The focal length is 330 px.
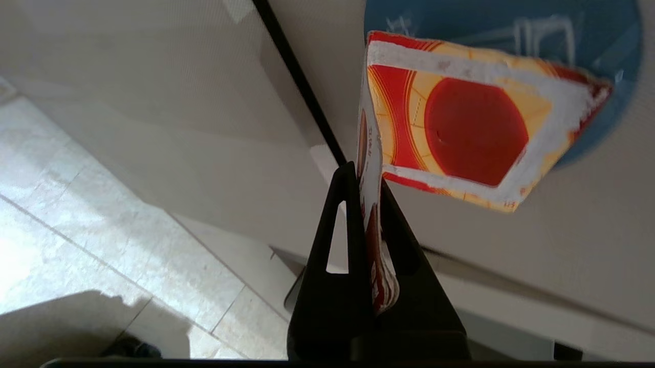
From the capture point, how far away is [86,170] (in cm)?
57.7

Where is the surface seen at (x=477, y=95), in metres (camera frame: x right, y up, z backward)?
(0.051, 0.032, -0.114)

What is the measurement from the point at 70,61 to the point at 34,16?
0.038 meters

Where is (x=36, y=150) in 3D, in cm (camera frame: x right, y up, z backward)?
(-46.5, 6.3, -52.4)

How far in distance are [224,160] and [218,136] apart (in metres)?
0.034

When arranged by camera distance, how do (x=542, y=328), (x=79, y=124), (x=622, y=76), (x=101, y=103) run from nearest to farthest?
1. (x=622, y=76)
2. (x=542, y=328)
3. (x=101, y=103)
4. (x=79, y=124)

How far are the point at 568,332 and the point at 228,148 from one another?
0.261 meters

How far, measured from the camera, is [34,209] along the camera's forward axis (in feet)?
1.754

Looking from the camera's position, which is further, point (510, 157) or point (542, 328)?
point (542, 328)

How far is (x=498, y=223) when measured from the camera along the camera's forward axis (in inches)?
6.87

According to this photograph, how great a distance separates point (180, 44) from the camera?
173 millimetres

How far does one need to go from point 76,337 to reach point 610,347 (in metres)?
0.781

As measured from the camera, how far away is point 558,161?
12.7cm

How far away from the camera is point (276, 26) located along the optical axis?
5.93 inches

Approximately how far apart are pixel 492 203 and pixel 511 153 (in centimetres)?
3.4

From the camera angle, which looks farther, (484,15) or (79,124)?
(79,124)

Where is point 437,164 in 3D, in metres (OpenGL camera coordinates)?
(0.048, 0.011, -0.146)

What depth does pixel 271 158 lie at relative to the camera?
0.227 metres

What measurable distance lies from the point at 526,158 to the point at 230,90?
149 millimetres

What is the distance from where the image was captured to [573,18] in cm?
8.8

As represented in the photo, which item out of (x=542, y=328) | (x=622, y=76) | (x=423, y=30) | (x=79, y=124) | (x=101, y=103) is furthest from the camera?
(x=79, y=124)

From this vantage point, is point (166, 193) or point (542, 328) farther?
point (166, 193)

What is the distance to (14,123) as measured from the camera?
50.1 cm
